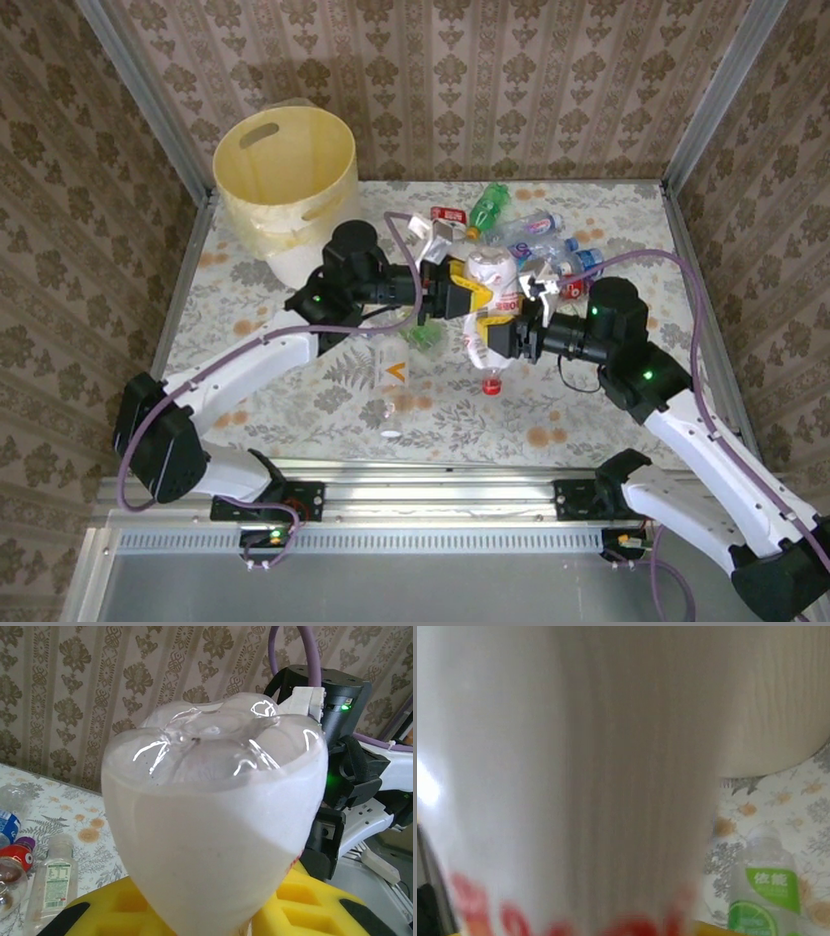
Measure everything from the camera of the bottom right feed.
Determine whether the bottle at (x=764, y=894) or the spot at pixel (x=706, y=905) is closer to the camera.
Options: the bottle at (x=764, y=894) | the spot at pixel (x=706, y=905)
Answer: the bottle at (x=764, y=894)
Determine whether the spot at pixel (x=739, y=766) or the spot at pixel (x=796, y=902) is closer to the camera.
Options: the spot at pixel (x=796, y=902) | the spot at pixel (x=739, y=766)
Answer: the spot at pixel (x=796, y=902)
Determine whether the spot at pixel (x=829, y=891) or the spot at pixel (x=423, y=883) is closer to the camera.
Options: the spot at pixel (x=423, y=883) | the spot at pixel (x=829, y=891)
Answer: the spot at pixel (x=829, y=891)
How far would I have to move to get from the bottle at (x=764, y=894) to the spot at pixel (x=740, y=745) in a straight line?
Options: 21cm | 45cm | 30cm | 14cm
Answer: 21cm
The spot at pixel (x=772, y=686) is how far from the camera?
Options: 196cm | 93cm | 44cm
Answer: 44cm
